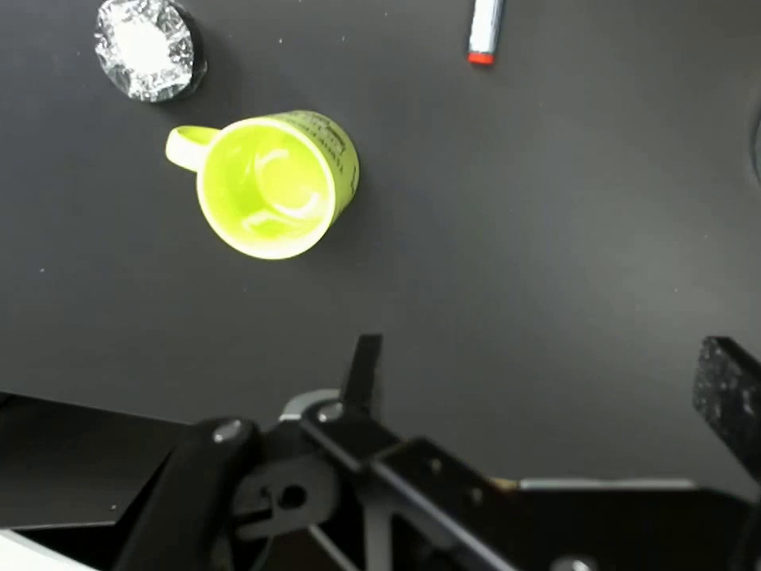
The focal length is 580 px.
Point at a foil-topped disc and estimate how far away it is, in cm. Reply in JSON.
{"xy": [144, 36], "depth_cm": 40.4}
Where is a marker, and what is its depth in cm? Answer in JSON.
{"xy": [476, 52], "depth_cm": 40.3}
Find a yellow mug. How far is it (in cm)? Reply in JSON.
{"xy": [275, 165], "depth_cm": 41.5}
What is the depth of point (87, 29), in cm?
42.3
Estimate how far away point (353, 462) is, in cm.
9.8
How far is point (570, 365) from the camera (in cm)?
50.2
